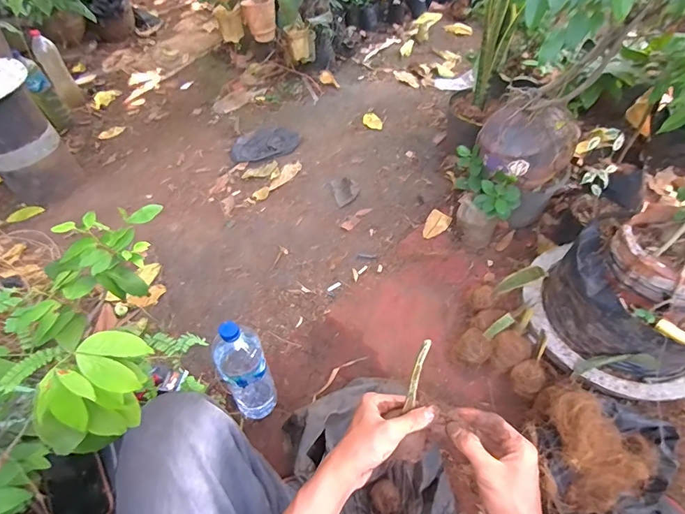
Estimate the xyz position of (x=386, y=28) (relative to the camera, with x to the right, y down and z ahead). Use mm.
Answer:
(204, -1063, 1910)

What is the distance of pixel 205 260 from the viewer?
3.659 ft

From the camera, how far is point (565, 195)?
1.16m

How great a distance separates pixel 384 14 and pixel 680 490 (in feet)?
6.60

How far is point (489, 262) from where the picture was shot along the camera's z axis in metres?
1.04

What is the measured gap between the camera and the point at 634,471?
645 millimetres

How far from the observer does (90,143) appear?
151.1 cm

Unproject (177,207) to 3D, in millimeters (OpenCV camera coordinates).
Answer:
(-515, -153, 1278)

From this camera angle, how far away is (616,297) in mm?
698

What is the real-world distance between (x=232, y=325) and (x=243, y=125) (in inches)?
40.33

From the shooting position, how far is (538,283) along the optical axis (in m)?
0.88

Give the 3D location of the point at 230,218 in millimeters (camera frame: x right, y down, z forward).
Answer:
(-337, -114, 1230)

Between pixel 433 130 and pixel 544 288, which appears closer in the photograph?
pixel 544 288

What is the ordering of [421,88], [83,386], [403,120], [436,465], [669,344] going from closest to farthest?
[83,386] → [669,344] → [436,465] → [403,120] → [421,88]

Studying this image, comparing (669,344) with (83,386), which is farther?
(669,344)

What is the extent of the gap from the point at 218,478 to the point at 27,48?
1.93 metres

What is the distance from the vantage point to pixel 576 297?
756 mm

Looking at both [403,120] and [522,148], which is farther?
[403,120]

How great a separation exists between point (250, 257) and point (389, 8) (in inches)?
59.85

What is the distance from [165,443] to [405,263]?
2.517 ft

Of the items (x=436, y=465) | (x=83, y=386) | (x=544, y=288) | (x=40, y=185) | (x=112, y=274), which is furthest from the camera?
(x=40, y=185)

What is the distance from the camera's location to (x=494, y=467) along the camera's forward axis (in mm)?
427

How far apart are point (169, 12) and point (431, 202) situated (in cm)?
197.8
